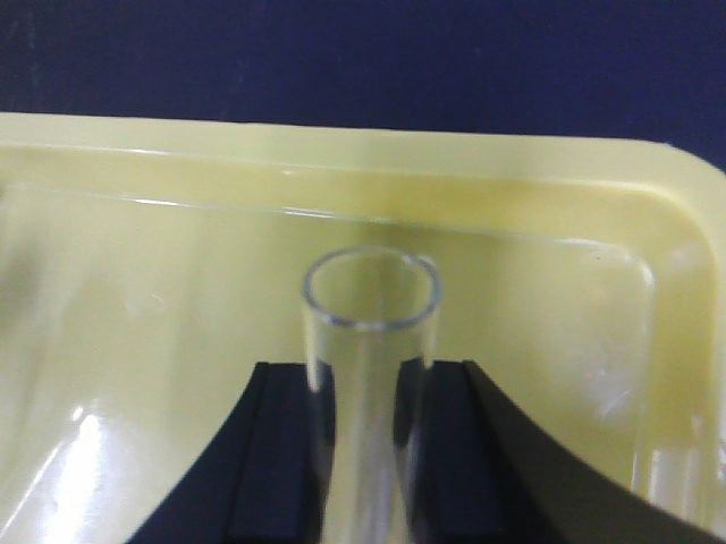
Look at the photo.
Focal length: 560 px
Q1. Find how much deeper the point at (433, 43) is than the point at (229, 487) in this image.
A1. ~12.6 cm

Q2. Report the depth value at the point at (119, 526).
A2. ~20.9 cm

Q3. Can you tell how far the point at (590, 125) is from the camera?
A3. ~18.0 cm

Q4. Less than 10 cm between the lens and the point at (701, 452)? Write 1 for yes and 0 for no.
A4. 0

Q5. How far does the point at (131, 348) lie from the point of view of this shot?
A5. ~22.2 cm

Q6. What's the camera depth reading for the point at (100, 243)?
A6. ~23.4 cm

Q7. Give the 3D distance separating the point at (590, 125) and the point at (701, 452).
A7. ~10.0 cm

